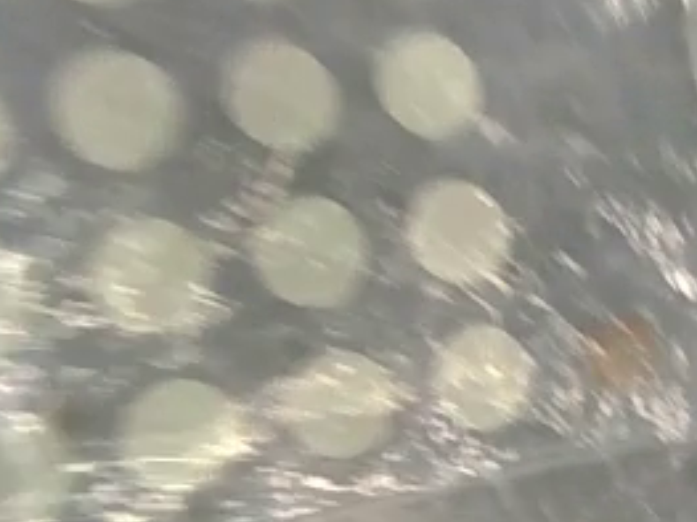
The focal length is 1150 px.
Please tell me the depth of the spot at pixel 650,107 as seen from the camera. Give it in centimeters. I'd say 35 cm.
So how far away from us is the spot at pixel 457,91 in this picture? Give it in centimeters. Its depth is about 33 cm.
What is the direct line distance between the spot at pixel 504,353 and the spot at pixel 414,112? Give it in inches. Approximately 3 in.
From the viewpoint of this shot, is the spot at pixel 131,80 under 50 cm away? Yes.
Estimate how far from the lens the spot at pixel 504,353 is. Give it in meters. The depth is 0.32 m.
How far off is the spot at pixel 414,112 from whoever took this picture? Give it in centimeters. Around 32 cm.
